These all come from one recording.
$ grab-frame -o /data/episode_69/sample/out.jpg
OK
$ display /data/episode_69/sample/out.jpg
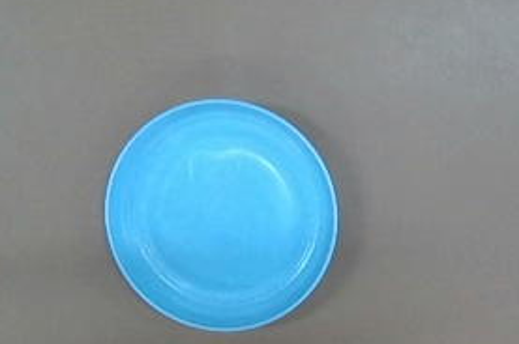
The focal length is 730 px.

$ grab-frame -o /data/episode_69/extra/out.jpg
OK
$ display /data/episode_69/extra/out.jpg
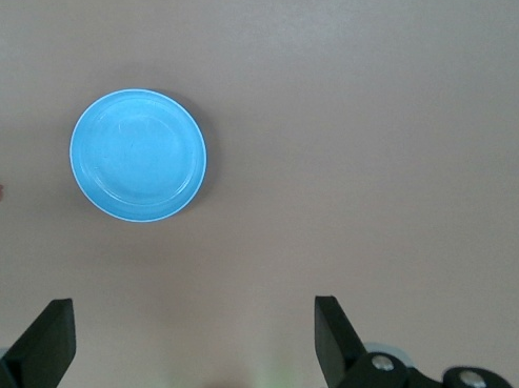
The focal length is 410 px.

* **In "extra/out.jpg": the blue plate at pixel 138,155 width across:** 199 millimetres
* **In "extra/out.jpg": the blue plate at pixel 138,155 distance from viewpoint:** 608 millimetres
